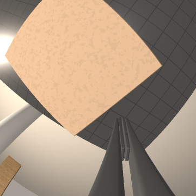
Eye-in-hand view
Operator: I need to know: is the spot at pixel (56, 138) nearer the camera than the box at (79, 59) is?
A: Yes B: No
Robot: B
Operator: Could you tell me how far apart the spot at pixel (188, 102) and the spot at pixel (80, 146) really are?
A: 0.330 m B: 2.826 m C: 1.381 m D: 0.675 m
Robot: C
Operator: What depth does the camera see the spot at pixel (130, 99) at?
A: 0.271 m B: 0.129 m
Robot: B
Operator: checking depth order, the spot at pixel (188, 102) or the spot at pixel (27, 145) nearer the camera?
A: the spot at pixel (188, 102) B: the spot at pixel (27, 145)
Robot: A
